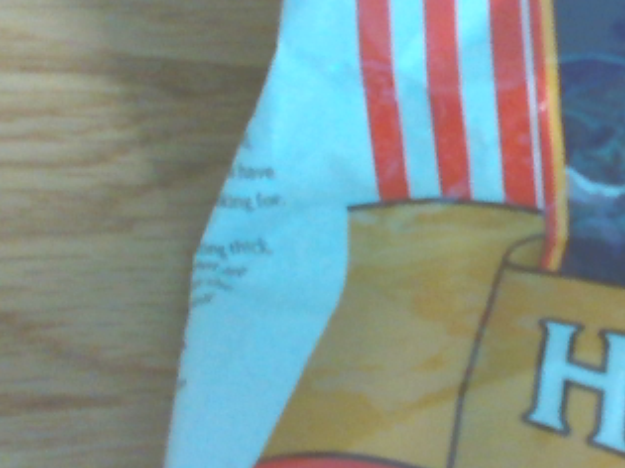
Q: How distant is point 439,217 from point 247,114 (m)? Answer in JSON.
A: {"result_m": 0.053}
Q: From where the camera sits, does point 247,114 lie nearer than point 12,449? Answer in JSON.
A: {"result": false}
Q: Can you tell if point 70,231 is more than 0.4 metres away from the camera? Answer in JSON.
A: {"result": false}
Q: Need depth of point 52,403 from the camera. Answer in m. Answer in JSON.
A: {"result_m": 0.151}
